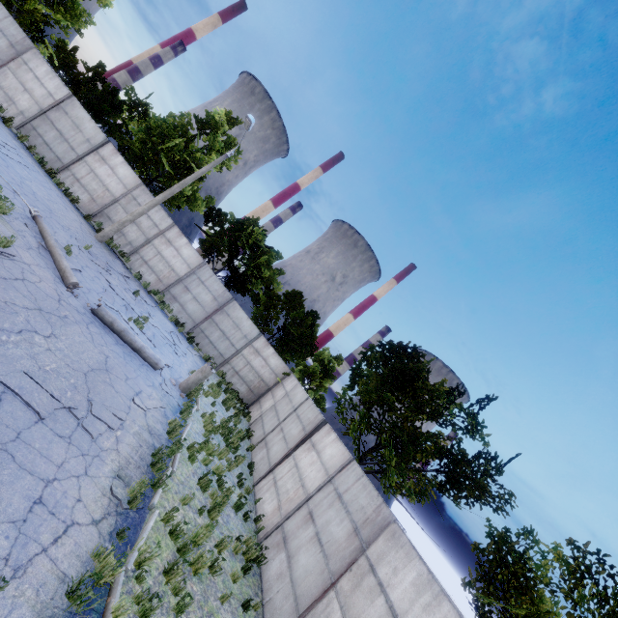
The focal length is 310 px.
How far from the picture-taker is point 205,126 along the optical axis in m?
20.7

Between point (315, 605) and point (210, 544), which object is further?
point (210, 544)

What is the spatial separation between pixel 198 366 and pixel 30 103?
56.7ft

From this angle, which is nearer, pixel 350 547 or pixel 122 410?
pixel 350 547

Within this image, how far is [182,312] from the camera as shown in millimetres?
19391

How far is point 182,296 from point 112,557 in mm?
16326

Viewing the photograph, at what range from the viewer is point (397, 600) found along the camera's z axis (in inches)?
216

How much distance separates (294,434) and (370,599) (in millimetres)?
7595

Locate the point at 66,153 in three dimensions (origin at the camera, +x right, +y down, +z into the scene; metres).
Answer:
(-13.83, -8.88, 17.59)

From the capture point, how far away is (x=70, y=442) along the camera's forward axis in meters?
5.68

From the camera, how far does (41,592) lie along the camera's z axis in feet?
12.2

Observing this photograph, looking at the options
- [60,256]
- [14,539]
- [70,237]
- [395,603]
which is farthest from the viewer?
[70,237]

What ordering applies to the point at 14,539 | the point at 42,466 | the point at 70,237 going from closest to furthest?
the point at 14,539 → the point at 42,466 → the point at 70,237

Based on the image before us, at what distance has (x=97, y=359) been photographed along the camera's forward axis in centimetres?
840

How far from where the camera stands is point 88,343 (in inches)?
338

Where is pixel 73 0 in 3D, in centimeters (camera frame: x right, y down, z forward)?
(-1508, -1978, 1981)

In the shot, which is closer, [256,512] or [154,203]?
[256,512]

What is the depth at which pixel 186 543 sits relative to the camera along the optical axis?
6.13 meters

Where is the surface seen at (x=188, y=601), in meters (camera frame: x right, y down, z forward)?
(-2.02, 4.91, 5.19)

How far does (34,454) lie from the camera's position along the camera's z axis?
489cm

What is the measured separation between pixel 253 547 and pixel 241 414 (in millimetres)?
9961

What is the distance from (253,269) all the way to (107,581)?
2264cm

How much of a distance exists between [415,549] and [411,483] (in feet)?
20.4
